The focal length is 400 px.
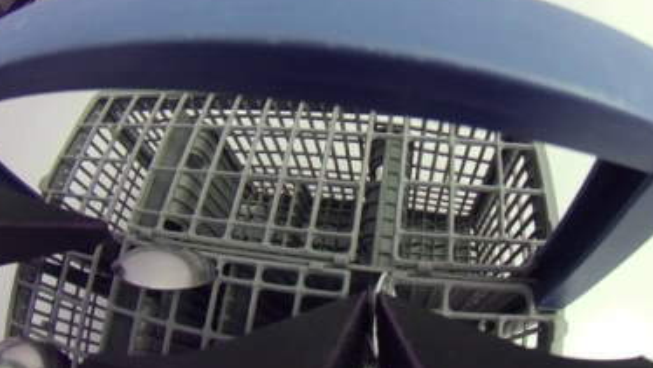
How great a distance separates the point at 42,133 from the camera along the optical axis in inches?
14.27

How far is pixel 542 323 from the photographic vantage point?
9.9cm

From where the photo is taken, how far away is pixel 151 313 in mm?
127

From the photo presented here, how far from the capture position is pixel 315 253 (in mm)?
119

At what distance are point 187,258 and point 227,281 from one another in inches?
0.58

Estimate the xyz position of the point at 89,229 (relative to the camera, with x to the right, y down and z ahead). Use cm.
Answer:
(-6.1, 1.1, 8.9)

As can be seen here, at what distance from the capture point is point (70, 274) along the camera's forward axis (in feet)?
0.463

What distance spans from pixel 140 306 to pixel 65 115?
13.80 inches

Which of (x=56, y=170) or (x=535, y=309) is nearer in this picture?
(x=535, y=309)

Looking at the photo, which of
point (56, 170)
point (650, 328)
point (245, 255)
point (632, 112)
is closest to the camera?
point (632, 112)

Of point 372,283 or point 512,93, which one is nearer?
point 512,93

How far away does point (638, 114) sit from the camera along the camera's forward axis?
3.2cm

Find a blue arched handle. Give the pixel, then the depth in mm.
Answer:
(323,25), 35 mm

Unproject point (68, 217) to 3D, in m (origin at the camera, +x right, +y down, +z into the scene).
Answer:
(-0.066, 0.008, 0.085)

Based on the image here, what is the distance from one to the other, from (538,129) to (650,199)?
27mm

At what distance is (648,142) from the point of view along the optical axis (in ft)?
0.113

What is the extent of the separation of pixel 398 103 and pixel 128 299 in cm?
13.0

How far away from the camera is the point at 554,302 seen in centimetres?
9.6
